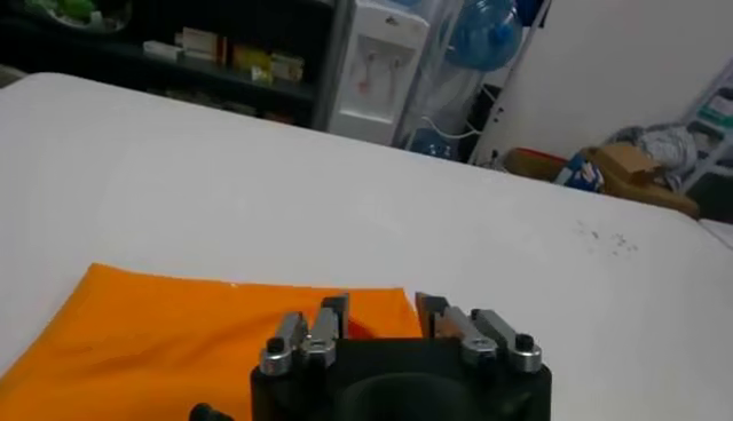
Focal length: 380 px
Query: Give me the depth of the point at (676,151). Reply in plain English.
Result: The distance from the camera to the point at (676,151) is 207.7 centimeters.
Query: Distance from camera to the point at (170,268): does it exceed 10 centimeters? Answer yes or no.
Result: yes
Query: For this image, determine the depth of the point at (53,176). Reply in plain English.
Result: The point at (53,176) is at a depth of 37.5 centimeters.
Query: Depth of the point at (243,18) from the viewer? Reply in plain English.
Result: In camera coordinates, the point at (243,18) has a depth of 166.9 centimeters.
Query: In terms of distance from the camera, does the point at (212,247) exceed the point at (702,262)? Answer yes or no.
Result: no
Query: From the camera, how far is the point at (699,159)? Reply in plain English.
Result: From where the picture was taken, the point at (699,159) is about 209.3 centimeters away.
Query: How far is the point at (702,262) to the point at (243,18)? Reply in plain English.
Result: The 3D distance between the point at (702,262) and the point at (243,18) comes to 180.7 centimeters.
